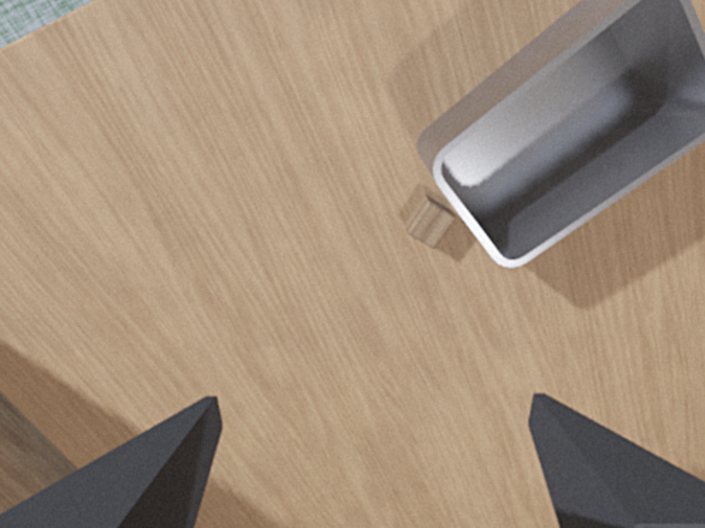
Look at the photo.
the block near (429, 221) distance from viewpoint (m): 0.31
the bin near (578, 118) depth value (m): 0.30
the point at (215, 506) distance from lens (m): 0.46
